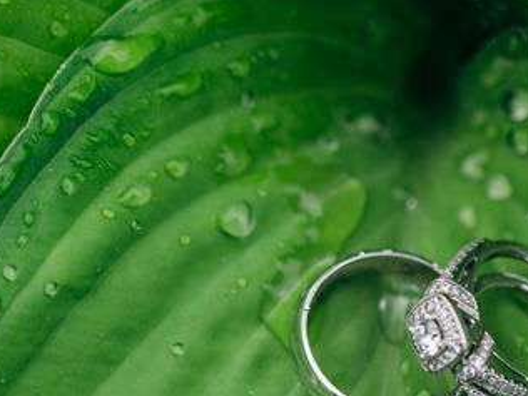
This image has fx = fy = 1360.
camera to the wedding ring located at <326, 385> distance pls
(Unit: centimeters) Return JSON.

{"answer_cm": 15.4}

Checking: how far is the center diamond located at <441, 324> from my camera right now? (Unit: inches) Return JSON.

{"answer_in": 6.1}

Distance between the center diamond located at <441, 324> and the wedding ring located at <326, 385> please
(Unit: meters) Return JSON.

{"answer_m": 0.015}

